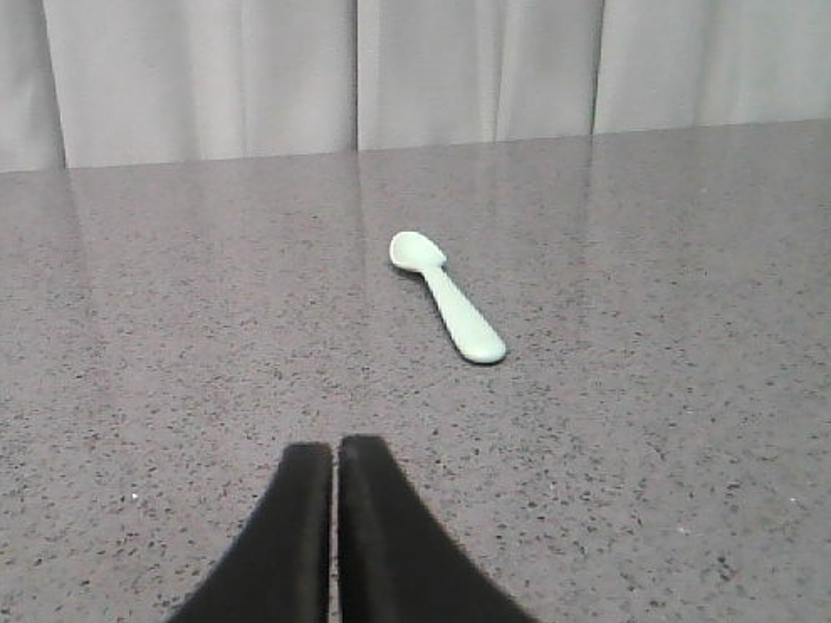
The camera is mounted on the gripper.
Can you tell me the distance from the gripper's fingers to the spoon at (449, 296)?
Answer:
My estimate: 33.7 cm.
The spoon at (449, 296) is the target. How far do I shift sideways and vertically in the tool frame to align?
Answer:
Go 7.1 cm right and 9.8 cm down.
